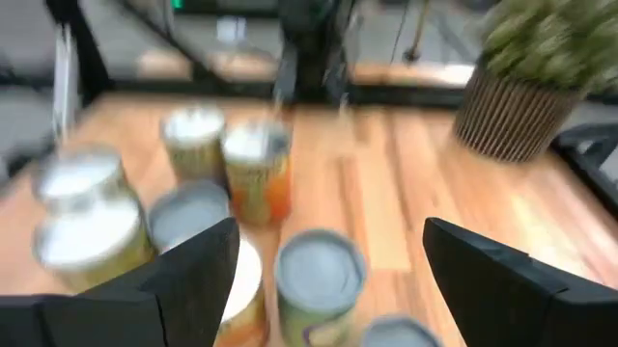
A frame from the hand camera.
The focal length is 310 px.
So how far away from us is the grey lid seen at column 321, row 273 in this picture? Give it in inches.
roughly 8.7 in
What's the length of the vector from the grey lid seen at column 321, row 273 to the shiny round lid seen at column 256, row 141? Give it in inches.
roughly 5.5 in
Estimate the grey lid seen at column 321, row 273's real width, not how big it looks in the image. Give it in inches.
roughly 2.6 in
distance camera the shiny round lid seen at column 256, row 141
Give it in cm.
roughly 29.8 cm
